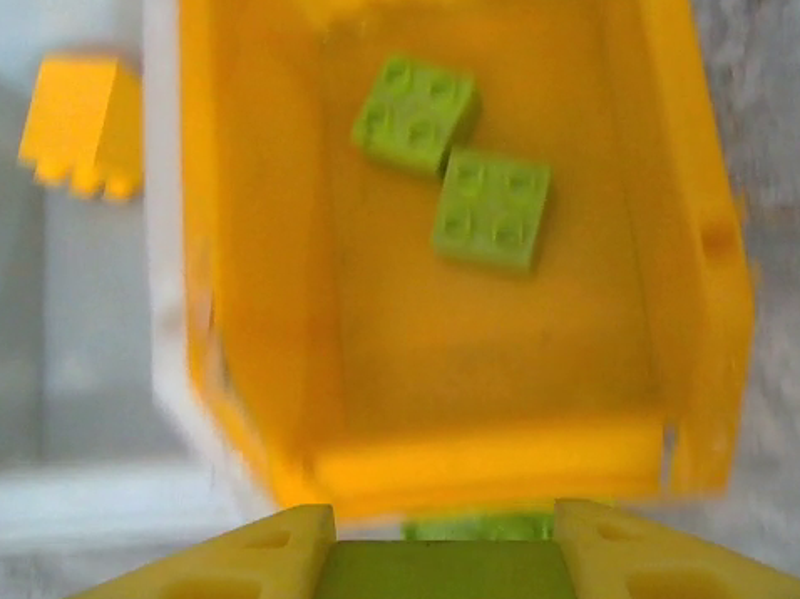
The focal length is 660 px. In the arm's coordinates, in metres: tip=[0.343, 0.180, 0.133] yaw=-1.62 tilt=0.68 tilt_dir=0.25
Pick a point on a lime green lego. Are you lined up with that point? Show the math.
Lime green lego: pixel (444, 591)
Where the gripper would land if it went straight down: (443, 537)
Offset right in the picture ≈ 0.005 m
Offset up in the picture ≈ -0.003 m
Picture right, in the arm's axes = (cos(yaw), sin(yaw)) = (cos(-1.62), sin(-1.62)) = (-0.049, -0.999)
Picture up, in the arm's axes = (-sin(yaw), cos(yaw)) = (0.999, -0.049)
Move = offset right × picture right + offset up × picture up = 0.005 × (-0.049, -0.999) + (-0.003) × (0.999, -0.049) = (-0.003, -0.005) m
Goal = tip + move = (0.343, 0.180) + (-0.003, -0.005) = (0.340, 0.175) m
Length of the move = √((-0.003)² + (-0.005)²) = 0.006 m
Lined up (within 0.02 m)? 0.006 < 0.02, so yes
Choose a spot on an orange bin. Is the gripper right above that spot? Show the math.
Orange bin: pixel (484, 465)
Where the gripper would land if it went straight down: (443, 537)
Offset right in the picture ≈ -0.007 m (measured parallel to the ground, though from here the point appears right of the landing spot)
Offset up in the picture ≈ 0.006 m
Picture right, in the arm's axes = (cos(yaw), sin(yaw)) = (cos(-1.62), sin(-1.62)) = (-0.049, -0.999)
Picture up, in the arm's axes = (-sin(yaw), cos(yaw)) = (0.999, -0.049)
Move = offset right × picture right + offset up × picture up = -0.007 × (-0.049, -0.999) + 0.006 × (0.999, -0.049) = (0.006, 0.007) m
Goal = tip + move = (0.343, 0.180) + (0.006, 0.007) = (0.349, 0.187) m
Length of the move = √(0.006² + 0.007²) = 0.009 m
Lined up (within 0.02 m)? 0.009 < 0.02, so yes
